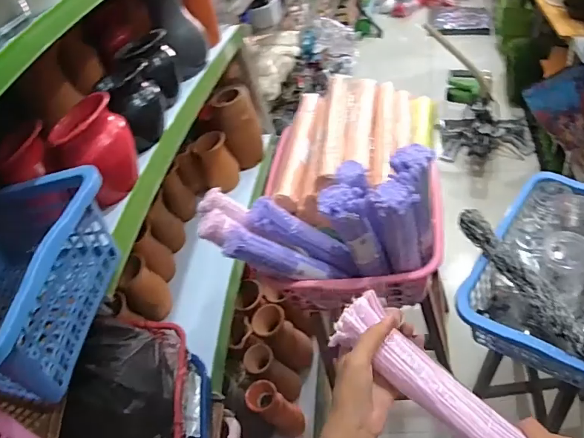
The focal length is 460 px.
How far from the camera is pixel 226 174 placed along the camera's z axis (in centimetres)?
127.6

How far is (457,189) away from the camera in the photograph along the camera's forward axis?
1998mm

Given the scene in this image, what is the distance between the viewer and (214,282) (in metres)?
1.074

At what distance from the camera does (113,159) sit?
704mm

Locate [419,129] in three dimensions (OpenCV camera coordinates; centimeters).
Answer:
(23.5, -17.2, 82.3)

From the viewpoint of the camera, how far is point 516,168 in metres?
1.887

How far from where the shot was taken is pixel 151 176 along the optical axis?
0.800m

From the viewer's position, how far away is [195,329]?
1029mm

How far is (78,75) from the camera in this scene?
32.83 inches

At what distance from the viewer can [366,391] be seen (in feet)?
1.263
